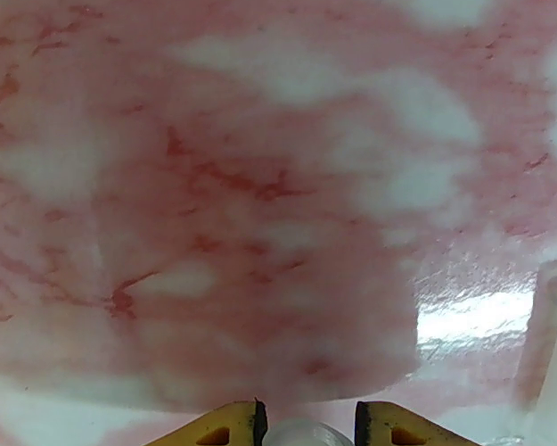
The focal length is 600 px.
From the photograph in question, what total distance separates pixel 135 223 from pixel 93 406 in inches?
1.57

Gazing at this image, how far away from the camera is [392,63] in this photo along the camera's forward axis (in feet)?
0.256

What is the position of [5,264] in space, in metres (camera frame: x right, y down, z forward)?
(-0.044, 0.008, 0.090)

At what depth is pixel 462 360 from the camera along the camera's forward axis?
101 mm

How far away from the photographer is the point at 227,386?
101 millimetres

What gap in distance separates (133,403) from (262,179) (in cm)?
4.9

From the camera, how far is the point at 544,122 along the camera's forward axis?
3.25 inches

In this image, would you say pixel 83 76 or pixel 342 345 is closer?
pixel 83 76

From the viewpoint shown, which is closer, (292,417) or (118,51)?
(118,51)

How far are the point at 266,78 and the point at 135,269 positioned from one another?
35mm

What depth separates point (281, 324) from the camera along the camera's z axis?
9.6 centimetres

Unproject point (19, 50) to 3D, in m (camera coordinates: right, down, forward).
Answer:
(-0.036, -0.023, 0.075)

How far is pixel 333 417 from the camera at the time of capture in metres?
0.106

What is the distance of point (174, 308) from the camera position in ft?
0.308

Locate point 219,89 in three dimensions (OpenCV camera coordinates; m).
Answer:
(-0.008, -0.018, 0.079)

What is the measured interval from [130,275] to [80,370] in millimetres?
23

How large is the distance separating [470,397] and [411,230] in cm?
3.9

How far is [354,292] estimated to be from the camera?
9.4 centimetres

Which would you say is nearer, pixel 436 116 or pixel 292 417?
pixel 436 116

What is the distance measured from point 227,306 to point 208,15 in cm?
4.4

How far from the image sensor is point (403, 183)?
0.281ft
